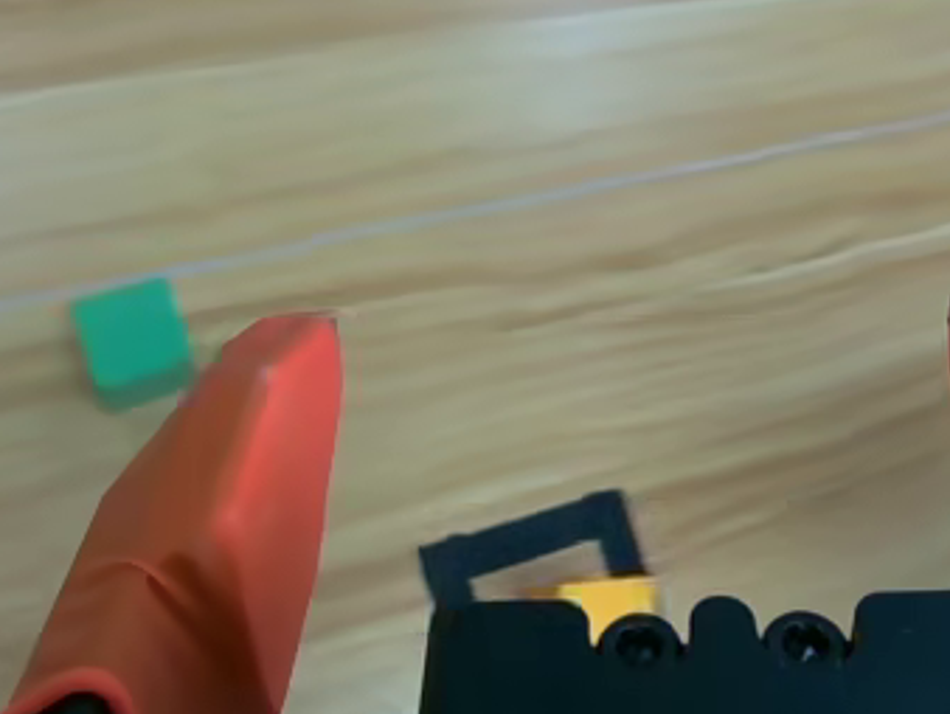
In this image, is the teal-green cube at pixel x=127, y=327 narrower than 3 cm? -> No.
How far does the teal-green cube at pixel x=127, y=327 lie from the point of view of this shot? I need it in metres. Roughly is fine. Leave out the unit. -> 0.46
